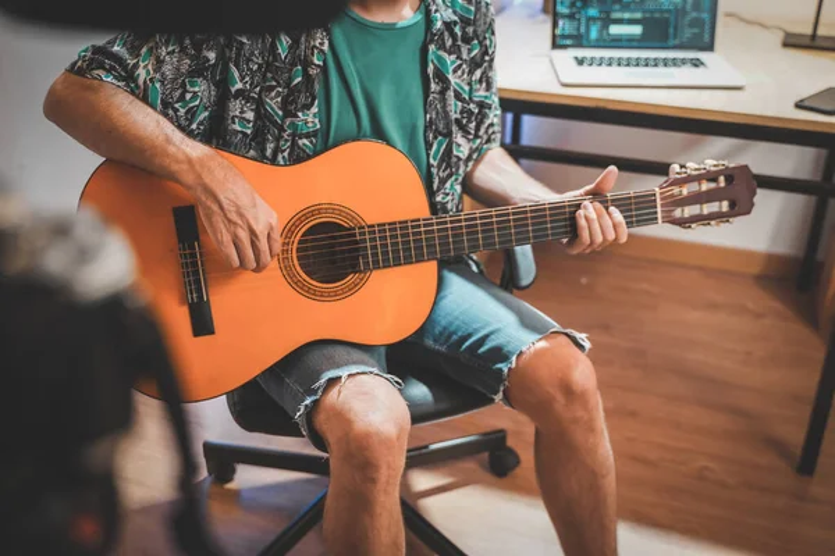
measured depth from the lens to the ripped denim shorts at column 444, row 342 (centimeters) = 185.4
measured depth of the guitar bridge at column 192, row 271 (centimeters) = 173.7
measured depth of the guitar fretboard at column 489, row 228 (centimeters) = 183.4
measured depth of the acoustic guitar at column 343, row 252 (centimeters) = 178.7
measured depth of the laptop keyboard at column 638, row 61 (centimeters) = 226.3
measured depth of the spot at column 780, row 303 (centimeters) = 287.0
